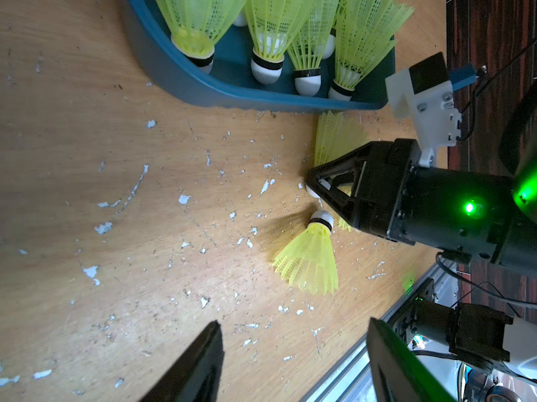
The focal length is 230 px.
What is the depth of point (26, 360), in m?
0.123
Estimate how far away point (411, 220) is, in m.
0.166
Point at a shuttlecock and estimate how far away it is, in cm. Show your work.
Position in the image: (305, 263)
Endpoints: (277, 255), (332, 251)
Apparent size = √((332 − 277)² + (255 − 251)²) = 55 px
True size ≈ 5.7 cm
Distance from the camera = focal length × true size / apparent size = 230 × 5.7 / 55 = 23.8 cm
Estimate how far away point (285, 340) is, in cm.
24.5
